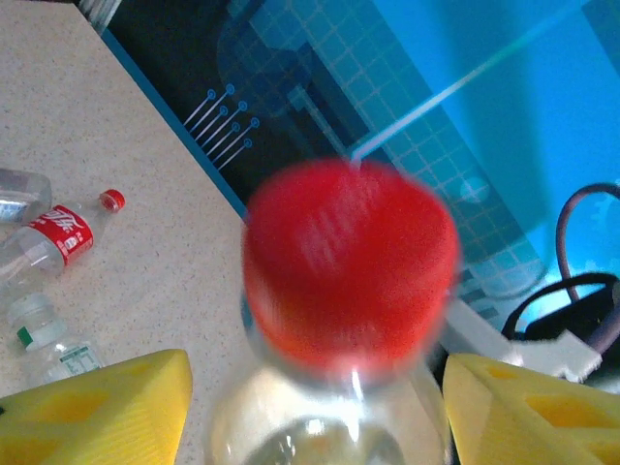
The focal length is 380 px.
pixel <188, 221> range from camera (millimeters): 638
distance from pixel <152, 185> to pixel <188, 221> (millimeters): 81
measured depth of pixel <189, 449> (millimeters): 472
estimated depth of pixel <152, 185> (millimeters): 616
